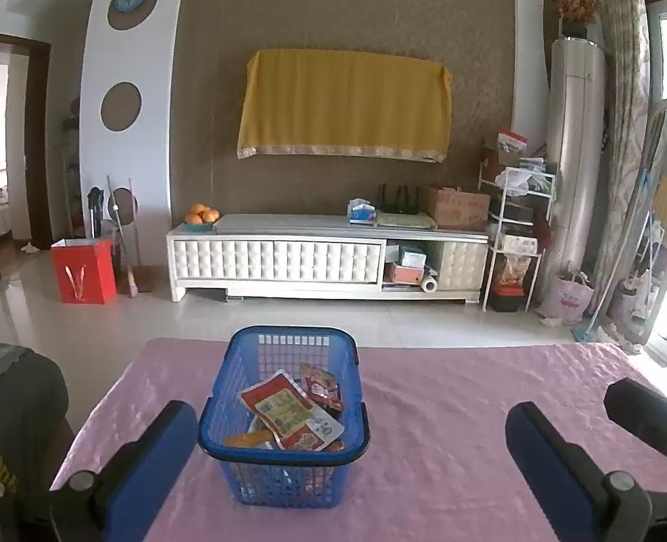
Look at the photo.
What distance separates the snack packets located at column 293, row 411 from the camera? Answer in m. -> ~0.47 m
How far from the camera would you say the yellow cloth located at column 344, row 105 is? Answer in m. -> ~1.85 m
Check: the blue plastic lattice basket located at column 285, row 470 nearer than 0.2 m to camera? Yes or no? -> no
